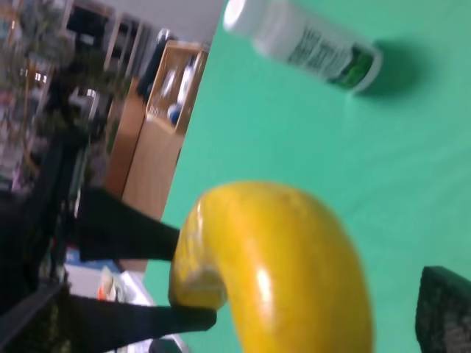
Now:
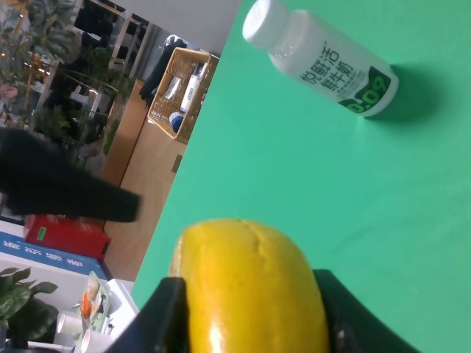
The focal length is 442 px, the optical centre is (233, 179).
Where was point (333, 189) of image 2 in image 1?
[328, 165]
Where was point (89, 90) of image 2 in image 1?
[87, 92]
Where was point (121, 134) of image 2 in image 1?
[122, 133]
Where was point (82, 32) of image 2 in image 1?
[75, 36]
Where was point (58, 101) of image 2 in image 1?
[57, 106]
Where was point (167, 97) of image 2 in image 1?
[163, 91]
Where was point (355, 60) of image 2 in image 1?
[337, 38]
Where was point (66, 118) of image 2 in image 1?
[66, 122]
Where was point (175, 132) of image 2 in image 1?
[174, 124]
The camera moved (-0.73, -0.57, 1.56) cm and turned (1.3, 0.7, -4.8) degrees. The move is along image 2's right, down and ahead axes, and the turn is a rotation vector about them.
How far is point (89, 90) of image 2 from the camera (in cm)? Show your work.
Same point in image 1: (87, 92)
Lens distortion: small
Without the rotation = (87, 92) rotated by (-1.3, -0.7, 4.8) degrees = (89, 90)
Disparity in x = 89 - 89 = 0 px, too small to triangulate
Depth ~ 379.1 cm
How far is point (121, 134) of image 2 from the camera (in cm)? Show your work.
Same point in image 1: (122, 133)
Lens distortion: small
Without the rotation = (122, 133) rotated by (-1.3, -0.7, 4.8) degrees = (120, 134)
Disparity in x = 120 - 121 = -1 px, too small to triangulate
Depth ~ 354.5 cm
